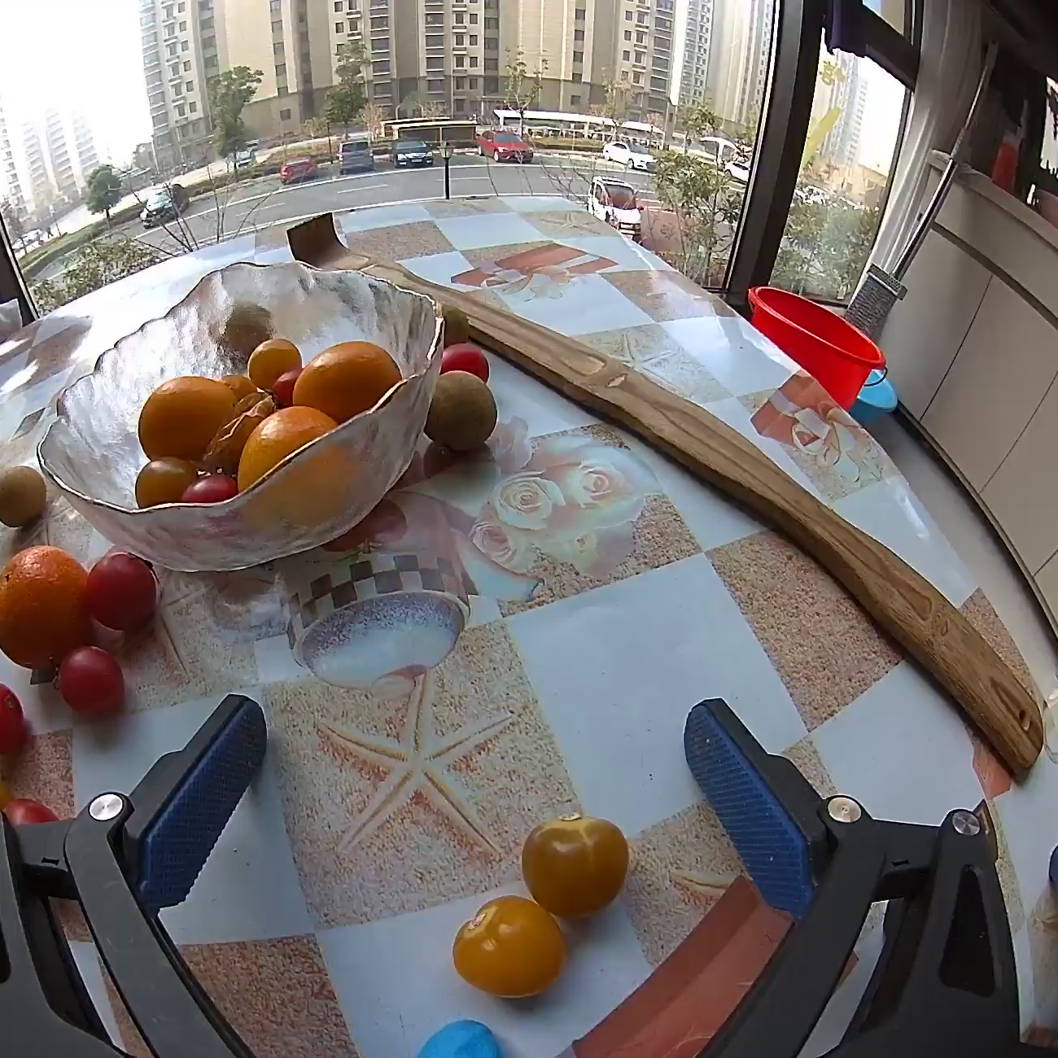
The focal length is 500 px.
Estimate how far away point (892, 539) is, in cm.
14.3
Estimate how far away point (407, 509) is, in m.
0.154
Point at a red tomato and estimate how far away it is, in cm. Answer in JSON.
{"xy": [90, 677], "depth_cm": 10.2}
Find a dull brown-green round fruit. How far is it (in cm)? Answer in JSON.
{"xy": [461, 417], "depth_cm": 15.5}
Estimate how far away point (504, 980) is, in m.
0.068
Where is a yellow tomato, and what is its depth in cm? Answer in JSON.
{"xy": [574, 857], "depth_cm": 8.0}
